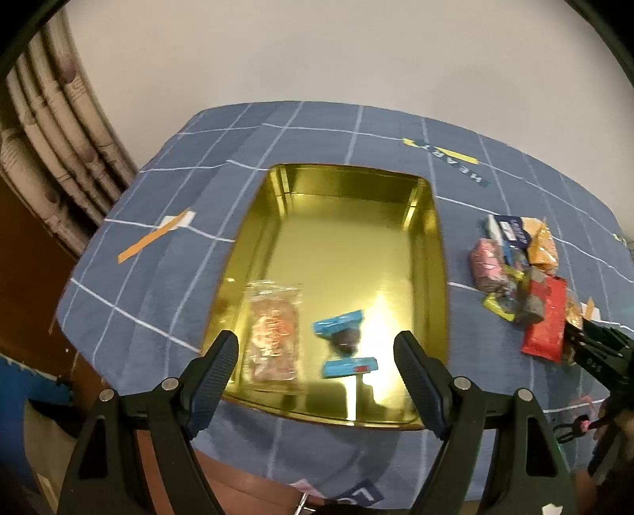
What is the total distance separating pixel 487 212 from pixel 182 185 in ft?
1.47

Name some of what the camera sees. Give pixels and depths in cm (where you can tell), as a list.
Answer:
- tin (430,238): 21.7 cm
- clear bag (274,337)

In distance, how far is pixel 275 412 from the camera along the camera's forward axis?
0.452 ft

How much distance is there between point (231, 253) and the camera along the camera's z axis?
19.4 centimetres

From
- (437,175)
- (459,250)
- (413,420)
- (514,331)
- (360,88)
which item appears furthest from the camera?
(360,88)

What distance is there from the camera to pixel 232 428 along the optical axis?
0.17 metres

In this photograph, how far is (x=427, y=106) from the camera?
14.52 inches

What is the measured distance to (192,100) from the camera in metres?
0.46

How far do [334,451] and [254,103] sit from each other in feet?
2.04

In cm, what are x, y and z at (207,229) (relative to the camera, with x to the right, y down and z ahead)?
(-12.9, -4.8, 26.8)

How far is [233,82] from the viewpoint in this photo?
0.41 m

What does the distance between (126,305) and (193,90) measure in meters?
0.54

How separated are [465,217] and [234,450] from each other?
1.161 feet

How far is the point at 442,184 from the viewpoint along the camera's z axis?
0.958 feet

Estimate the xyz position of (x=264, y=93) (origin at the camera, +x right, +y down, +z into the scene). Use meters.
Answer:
(-0.114, -0.392, 0.432)

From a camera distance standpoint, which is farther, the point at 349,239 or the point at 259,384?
the point at 349,239

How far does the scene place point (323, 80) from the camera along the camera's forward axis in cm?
38.2

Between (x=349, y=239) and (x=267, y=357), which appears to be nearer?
(x=267, y=357)
